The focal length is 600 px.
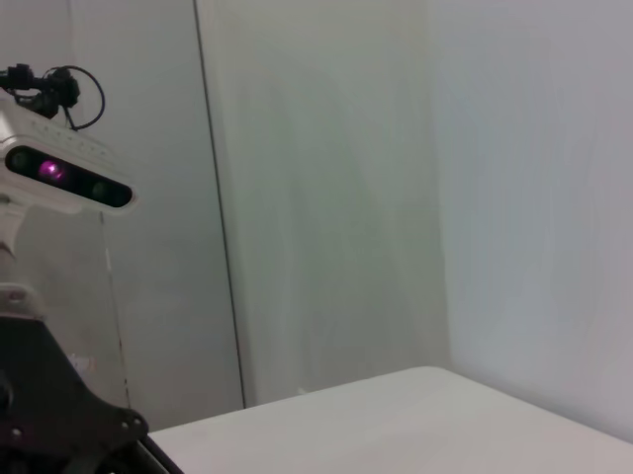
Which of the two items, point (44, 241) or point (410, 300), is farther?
point (44, 241)

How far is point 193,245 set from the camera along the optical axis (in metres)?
1.763

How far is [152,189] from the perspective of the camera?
170.4cm

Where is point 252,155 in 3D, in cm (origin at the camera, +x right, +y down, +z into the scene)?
(-18.1, -21.7, 154.3)

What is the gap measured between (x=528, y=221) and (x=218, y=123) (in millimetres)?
1263

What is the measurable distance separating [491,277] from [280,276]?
3.002 ft

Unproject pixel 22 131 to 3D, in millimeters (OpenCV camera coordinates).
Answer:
(-158, -57, 317)

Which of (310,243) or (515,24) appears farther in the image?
(310,243)

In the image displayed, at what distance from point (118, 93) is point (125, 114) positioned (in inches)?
2.26

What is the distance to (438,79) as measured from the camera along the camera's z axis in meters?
0.685

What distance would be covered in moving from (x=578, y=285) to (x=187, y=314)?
1.399 metres

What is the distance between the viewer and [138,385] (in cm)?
173.6

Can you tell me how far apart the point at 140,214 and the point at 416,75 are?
40.15 inches

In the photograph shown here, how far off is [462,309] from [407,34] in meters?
0.481

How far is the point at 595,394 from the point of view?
0.537 meters

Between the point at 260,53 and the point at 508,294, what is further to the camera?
the point at 260,53

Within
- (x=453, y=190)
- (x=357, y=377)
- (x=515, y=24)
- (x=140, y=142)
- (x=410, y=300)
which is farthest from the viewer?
(x=140, y=142)

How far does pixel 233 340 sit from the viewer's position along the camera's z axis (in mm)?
1831

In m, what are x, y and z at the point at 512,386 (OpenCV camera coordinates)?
(0.200, 0.156, 0.636)

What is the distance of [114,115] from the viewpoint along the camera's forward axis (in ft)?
5.416

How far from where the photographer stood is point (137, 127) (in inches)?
65.97

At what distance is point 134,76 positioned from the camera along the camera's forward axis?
1663 millimetres

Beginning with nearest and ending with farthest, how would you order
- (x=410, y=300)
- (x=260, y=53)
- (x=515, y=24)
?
(x=515, y=24), (x=410, y=300), (x=260, y=53)
